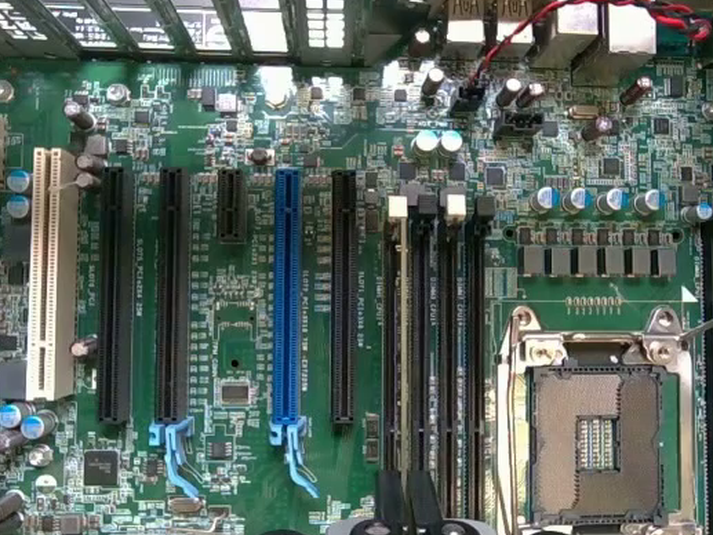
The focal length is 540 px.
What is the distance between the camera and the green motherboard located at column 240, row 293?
20.2 cm

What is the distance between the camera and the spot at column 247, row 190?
20.4 cm

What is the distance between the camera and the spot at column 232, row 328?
20.0 cm

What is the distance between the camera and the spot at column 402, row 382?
19.7 cm

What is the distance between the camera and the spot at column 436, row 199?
19.0 cm

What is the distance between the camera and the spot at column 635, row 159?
21.2 cm

